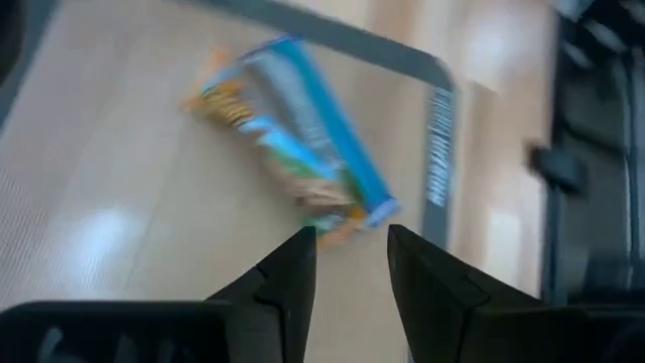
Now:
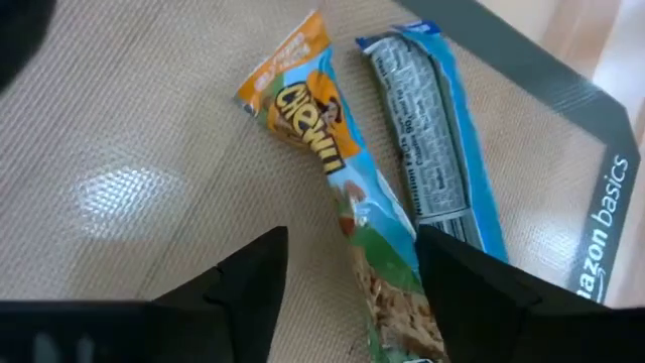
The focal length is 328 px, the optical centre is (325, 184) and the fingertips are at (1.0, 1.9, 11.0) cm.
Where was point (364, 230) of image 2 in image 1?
[272, 147]
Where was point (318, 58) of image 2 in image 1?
[224, 71]
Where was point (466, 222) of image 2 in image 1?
[335, 143]
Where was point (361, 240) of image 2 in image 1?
[273, 155]
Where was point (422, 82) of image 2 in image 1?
[288, 70]
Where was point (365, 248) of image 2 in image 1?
[278, 159]
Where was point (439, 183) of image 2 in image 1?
[313, 125]
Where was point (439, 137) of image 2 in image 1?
[305, 99]
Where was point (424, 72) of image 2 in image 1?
[290, 64]
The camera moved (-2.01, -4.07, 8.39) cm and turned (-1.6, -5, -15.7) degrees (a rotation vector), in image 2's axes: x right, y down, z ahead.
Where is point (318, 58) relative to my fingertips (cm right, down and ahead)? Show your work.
In image 1: (224, 71)
Lens distortion: small
With the camera's turn undone = (224, 71) rotated by (1.6, 5, 15.7) degrees = (288, 44)
Disparity in x = 288 - 318 = -30 px
Pixels from centre = 288 - 325 = -37 px
Depth = (focal length · move right - pixels from centre · move ahead) / disparity = (328 · (-2.01) - (-37) · 8.39) / (-30) = (-659.28 - (-310.43)) / (-30) = -348.85 / (-30) = 11.6 cm
Right of the camera = (x - centre x) · depth / focal length = (318 - 325) · 11.6 / 328 = -0.2 cm
Down from the camera = (y - centre y) · depth / focal length = (58 - 184) · 11.6 / 328 = -4.5 cm
Offset = (right, down, depth) - fingertips = (-0.2, -4.5, 11.6) - (1.0, 1.9, 11.0) = (-1.2, -6.4, 0.6) cm
Between the fingers? no
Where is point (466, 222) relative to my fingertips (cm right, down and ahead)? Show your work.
In image 1: (335, 143)
Lens distortion: small
With the camera's turn undone = (335, 143) rotated by (1.6, 5, 15.7) degrees = (376, 142)
Disparity in x = 376 - 466 = -90 px
Pixels from centre = 376 - 325 = 51 px
Depth = (focal length · move right - pixels from centre · move ahead) / disparity = (328 · (-2.01) - 51 · 8.39) / (-90) = (-659.28 - 427.89) / (-90) = -1087.17 / (-90) = 12.1 cm
Right of the camera = (x - centre x) · depth / focal length = (466 - 325) · 12.1 / 328 = 5.2 cm
Down from the camera = (y - centre y) · depth / focal length = (222 - 184) · 12.1 / 328 = 1.4 cm
Offset = (right, down, depth) - fingertips = (5.2, 1.4, 12.1) - (1.0, 1.9, 11.0) = (4.2, -0.5, 1.1) cm
Between the fingers? maybe
